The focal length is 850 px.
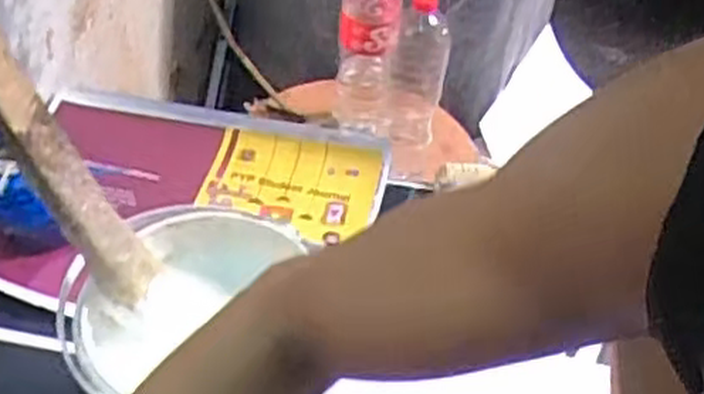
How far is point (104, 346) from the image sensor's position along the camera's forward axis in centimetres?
62.4

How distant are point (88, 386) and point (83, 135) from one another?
0.53 metres

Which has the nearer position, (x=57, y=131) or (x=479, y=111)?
(x=57, y=131)

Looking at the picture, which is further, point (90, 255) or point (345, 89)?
point (345, 89)

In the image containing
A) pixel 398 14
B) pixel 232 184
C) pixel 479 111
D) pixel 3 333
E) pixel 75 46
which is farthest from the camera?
pixel 479 111

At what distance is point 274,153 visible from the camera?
3.092 ft

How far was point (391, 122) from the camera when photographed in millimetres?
1287

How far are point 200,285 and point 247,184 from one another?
0.876ft

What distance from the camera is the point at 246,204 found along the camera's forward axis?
92.0 centimetres

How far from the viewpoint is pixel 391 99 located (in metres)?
1.28

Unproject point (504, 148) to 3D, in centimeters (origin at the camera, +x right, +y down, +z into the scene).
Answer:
(34.0, -10.9, 187.5)

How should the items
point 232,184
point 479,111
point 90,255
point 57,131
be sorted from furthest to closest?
point 479,111 > point 232,184 > point 90,255 > point 57,131

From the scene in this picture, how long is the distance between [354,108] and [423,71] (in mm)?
121

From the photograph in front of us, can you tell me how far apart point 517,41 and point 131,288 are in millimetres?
1419

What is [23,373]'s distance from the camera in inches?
30.20

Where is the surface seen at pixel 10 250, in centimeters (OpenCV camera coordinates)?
(-32.9, 5.1, 82.4)

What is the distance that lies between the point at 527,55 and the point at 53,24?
48.38 inches

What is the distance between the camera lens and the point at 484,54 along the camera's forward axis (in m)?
1.64

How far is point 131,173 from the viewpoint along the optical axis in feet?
3.03

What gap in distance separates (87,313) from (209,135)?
1.294 feet

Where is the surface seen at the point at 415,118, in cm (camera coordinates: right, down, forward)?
(9.6, -12.0, 128.1)

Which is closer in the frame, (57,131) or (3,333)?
(57,131)

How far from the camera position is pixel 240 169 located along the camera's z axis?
0.95 metres
